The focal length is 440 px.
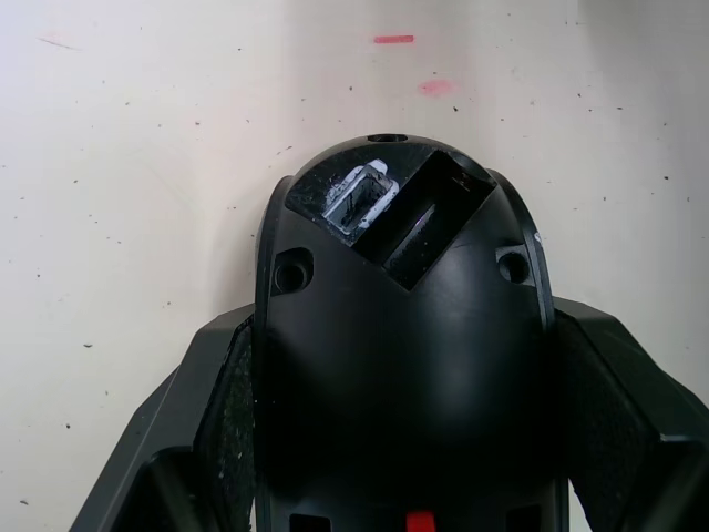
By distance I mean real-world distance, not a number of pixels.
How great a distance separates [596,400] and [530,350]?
14 mm

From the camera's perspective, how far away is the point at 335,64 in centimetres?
12.1

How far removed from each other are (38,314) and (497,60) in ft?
0.45

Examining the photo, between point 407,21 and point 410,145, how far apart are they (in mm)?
59

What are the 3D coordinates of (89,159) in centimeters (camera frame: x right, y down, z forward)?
(-7.1, -3.0, 11.5)

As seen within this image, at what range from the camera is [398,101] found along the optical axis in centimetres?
11.8

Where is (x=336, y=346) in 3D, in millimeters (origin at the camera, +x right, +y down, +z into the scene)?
(-3, 13, 77)

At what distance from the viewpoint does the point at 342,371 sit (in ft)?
0.25

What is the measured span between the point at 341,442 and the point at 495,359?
0.03 meters

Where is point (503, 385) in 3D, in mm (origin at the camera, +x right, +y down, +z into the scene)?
(26, 20, 76)

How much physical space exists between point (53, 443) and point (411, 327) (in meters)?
0.09

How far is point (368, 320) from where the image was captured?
0.255ft

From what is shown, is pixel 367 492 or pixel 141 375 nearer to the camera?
pixel 367 492

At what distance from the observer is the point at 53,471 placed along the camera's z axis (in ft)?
0.31

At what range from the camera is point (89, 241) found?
0.357ft

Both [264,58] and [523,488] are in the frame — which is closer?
[523,488]

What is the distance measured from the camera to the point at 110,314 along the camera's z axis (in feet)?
0.34

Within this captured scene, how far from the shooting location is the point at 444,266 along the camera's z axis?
0.265 ft

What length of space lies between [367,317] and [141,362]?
5.8 cm

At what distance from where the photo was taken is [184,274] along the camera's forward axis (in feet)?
0.35

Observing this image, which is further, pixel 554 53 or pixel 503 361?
pixel 554 53
